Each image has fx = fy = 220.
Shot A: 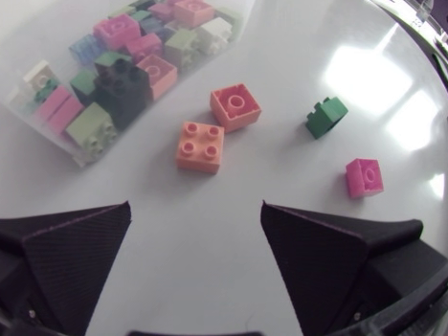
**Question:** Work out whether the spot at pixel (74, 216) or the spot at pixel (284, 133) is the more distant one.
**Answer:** the spot at pixel (284, 133)

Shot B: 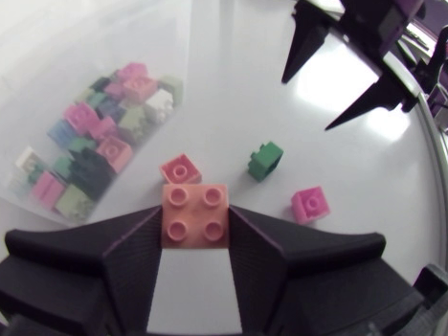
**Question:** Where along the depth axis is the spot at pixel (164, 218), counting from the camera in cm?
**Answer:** 9.8 centimetres

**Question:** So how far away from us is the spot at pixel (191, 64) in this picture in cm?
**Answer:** 34.8 centimetres

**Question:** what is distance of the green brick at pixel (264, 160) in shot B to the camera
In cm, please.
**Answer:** 21.6 centimetres

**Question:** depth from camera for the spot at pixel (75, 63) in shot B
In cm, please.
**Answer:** 12.2 centimetres

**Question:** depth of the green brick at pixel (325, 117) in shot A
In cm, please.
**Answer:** 17.3 centimetres

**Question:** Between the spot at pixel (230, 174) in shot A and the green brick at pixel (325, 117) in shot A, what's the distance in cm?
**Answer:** 9.8 centimetres

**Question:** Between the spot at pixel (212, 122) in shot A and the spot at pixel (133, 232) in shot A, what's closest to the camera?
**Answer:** the spot at pixel (133, 232) in shot A

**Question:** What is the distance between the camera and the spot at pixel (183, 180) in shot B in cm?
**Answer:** 21.3 centimetres

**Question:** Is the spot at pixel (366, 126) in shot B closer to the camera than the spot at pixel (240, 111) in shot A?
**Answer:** no

